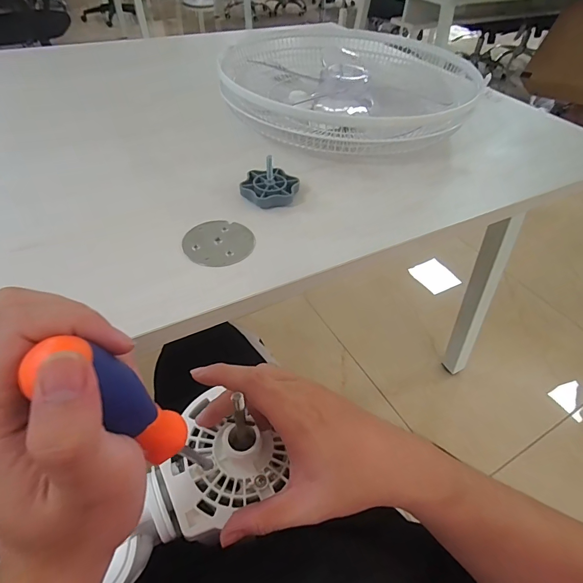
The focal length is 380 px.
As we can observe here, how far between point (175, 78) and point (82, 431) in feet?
2.438

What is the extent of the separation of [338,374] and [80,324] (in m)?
1.124

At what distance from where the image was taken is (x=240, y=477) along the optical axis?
294 millimetres

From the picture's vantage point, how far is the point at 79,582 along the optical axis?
0.546ft

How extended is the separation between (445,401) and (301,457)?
3.446 ft

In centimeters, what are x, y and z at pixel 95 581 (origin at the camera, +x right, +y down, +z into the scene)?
(-9.0, 13.4, 17.7)

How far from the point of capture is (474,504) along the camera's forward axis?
26.8cm

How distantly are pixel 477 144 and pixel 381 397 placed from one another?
30.70 inches

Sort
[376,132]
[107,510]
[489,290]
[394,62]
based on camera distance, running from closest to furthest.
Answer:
[107,510]
[376,132]
[394,62]
[489,290]

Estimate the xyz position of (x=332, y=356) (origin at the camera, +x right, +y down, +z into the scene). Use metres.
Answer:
(0.136, 0.215, 1.267)

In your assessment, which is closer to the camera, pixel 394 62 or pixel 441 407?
pixel 394 62

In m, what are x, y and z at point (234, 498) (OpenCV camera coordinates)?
(-0.042, 0.154, 0.285)

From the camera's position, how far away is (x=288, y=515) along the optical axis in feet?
0.853

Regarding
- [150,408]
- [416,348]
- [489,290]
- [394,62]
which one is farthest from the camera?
[416,348]

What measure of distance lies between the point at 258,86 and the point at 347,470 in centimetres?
67.6

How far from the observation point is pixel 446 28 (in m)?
2.225

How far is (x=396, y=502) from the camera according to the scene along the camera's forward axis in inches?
10.43

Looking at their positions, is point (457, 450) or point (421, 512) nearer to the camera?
point (421, 512)

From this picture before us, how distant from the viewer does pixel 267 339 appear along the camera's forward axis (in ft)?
3.904

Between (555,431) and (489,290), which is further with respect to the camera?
(555,431)

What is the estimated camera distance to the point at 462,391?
1198 mm

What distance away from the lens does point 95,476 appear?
13.8 cm

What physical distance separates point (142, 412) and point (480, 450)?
1.166 metres
